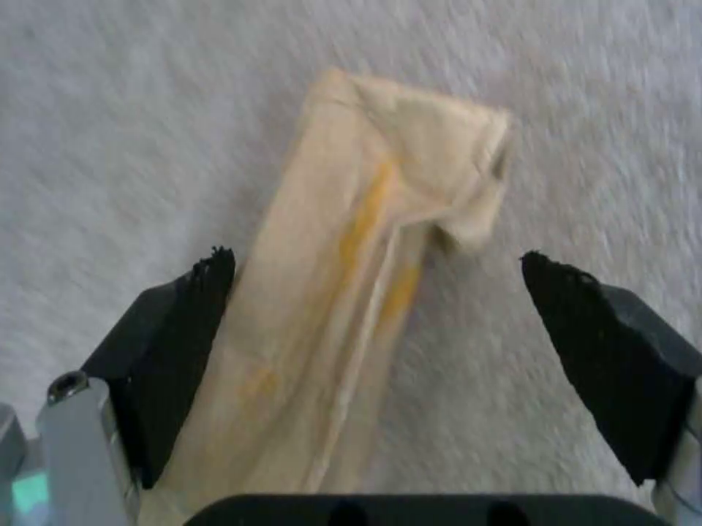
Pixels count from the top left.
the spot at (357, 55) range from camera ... 20.1 centimetres
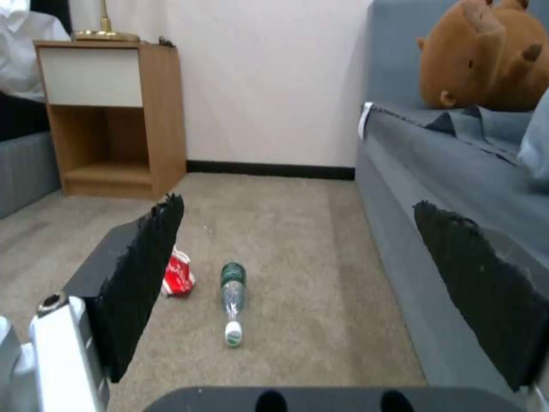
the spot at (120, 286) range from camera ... 7.5 centimetres
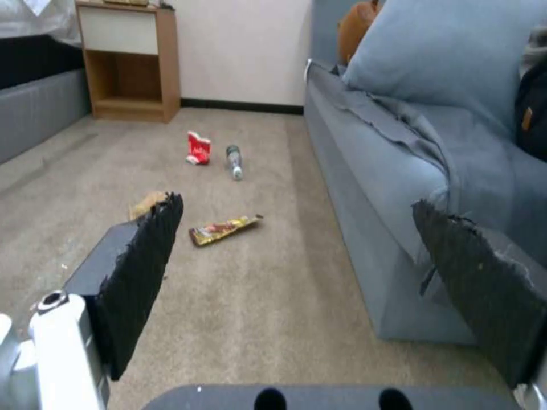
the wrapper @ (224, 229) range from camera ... 82.1 centimetres
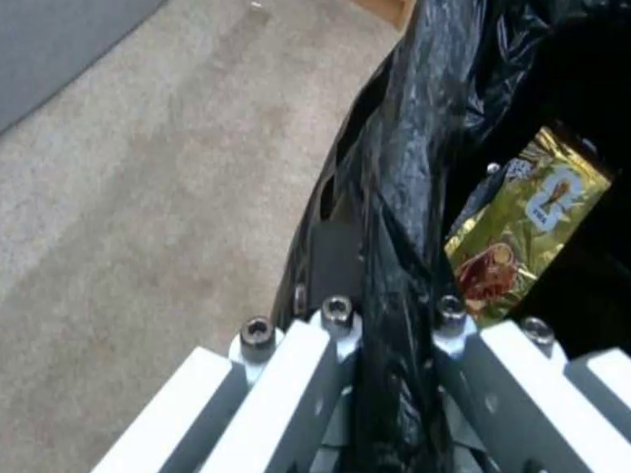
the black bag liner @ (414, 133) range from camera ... 10.5 centimetres
